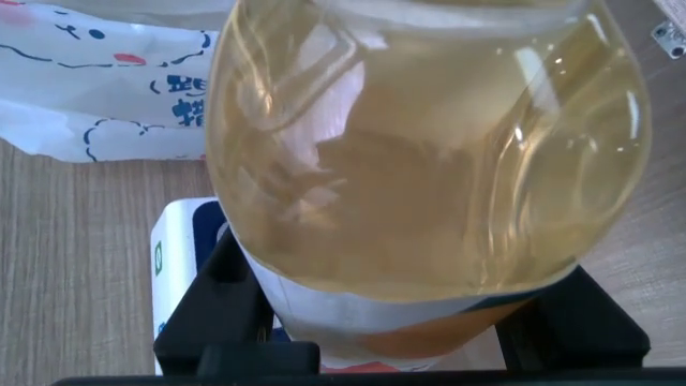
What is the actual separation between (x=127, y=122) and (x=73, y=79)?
1.39 inches

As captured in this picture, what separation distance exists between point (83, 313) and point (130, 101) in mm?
116

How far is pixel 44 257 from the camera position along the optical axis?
178 mm

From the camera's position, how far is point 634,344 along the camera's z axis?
6.6cm

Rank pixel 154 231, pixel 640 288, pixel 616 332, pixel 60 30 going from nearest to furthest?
pixel 616 332 → pixel 60 30 → pixel 154 231 → pixel 640 288

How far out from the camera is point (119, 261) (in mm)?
195

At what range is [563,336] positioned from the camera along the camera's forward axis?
67 millimetres

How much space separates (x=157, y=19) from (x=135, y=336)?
0.16 meters

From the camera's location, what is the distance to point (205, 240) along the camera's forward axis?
17.2 centimetres

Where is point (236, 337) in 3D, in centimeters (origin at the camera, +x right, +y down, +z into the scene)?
(-2.1, 2.9, 6.8)

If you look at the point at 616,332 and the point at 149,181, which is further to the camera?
the point at 149,181

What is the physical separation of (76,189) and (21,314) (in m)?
0.07

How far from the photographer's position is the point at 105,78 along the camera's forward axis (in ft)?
0.59

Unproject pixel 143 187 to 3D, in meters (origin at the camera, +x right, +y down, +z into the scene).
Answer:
(-0.126, -0.002, 0.221)

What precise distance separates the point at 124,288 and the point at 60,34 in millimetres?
130

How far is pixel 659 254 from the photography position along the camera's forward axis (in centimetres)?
28.4

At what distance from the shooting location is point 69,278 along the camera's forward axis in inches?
7.09

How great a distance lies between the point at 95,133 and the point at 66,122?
14 millimetres

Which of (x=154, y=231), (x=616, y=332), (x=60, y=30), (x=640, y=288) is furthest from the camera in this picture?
(x=640, y=288)

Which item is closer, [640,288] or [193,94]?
[193,94]

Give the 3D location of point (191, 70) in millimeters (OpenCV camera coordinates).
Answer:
(-83, -67, 193)

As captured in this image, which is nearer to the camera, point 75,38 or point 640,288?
point 75,38

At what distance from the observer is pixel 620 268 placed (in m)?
0.30
